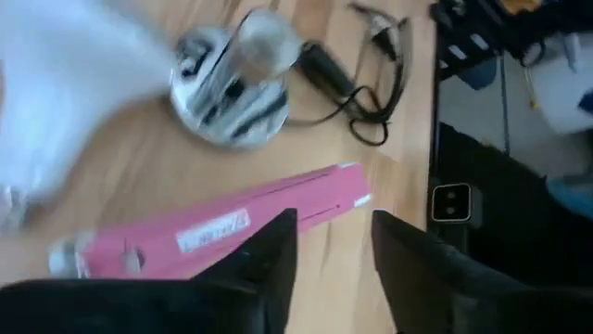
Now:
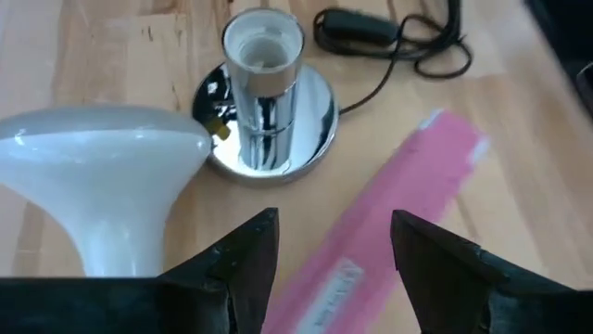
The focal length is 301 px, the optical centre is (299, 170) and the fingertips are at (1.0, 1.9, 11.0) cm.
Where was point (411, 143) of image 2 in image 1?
[329, 171]
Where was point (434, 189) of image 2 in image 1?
[325, 203]
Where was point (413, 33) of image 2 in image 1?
[361, 100]
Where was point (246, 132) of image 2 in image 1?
[207, 93]
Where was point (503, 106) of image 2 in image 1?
[387, 182]
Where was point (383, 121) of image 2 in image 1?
[310, 146]
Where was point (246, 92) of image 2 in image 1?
[228, 66]
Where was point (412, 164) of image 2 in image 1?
[321, 183]
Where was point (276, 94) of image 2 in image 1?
[253, 83]
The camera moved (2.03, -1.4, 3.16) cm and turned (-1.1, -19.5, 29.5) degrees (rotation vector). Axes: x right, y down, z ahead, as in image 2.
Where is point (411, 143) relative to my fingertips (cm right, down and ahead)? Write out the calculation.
Match in image 1: (329, 171)
Lens distortion: small
With the camera's turn undone = (329, 171) rotated by (1.1, 19.5, -29.5) degrees = (430, 121)
Disparity in y = 121 - 143 = -22 px
Pixels from centre = 121 - 170 = -49 px
Depth = (focal length × move down - pixels from centre × move ahead) / disparity = (301 × (-1.4) - (-49) × 3.16) / (-22) = (-421.4 - (-154.84)) / (-22) = -266.56 / (-22) = 12.1 cm
Right of the camera = (x - centre x) × depth / focal length = (411 - 299) × 12.1 / 301 = 4.5 cm
Down from the camera = (y - centre y) × depth / focal length = (143 - 170) × 12.1 / 301 = -1.1 cm
From the fingertips = (right, down, depth) - fingertips = (4.5, -1.1, 12.1) - (1.0, 1.9, 11.0) = (3.5, -3.0, 1.1) cm
If I closed now, would that point be between the fingertips? no
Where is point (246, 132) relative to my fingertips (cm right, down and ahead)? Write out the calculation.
Match in image 1: (207, 93)
Lens distortion: small
With the camera's turn undone = (207, 93) rotated by (1.1, 19.5, -29.5) degrees = (282, 119)
Disparity in x = 282 - 246 = 36 px
Pixels from centre = 282 - 299 = -17 px
Depth = (focal length × move right - pixels from centre × move ahead) / disparity = (301 × 2.03 - (-17) × 3.16) / 36 = (611.03 - (-53.72)) / 36 = 664.75 / 36 = 18.5 cm
Right of the camera = (x - centre x) × depth / focal length = (246 - 299) × 18.5 / 301 = -3.3 cm
Down from the camera = (y - centre y) × depth / focal length = (132 - 170) × 18.5 / 301 = -2.3 cm
From the fingertips = (right, down, depth) - fingertips = (-3.3, -2.3, 18.5) - (1.0, 1.9, 11.0) = (-4.3, -4.2, 7.5) cm
If I closed now, would that point be between the fingertips? no
